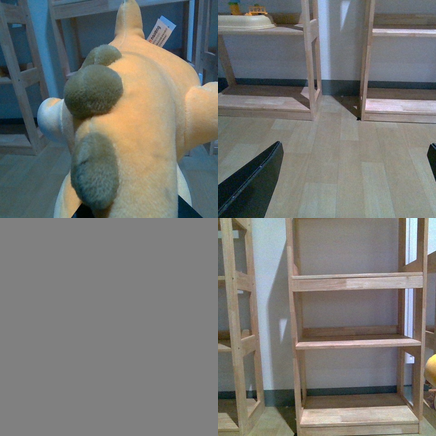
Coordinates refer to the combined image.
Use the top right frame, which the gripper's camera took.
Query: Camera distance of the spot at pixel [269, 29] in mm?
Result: 829 millimetres.
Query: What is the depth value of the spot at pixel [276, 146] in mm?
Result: 95 millimetres.
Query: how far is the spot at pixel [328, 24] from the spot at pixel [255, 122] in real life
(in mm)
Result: 671 millimetres.
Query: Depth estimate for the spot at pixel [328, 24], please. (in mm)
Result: 1022 millimetres.
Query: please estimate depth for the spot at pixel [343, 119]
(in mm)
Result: 1009 millimetres.
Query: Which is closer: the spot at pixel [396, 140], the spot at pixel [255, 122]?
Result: The spot at pixel [396, 140].
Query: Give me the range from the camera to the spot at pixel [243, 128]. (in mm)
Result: 948 millimetres.
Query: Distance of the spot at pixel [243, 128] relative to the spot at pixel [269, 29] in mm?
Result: 500 millimetres.
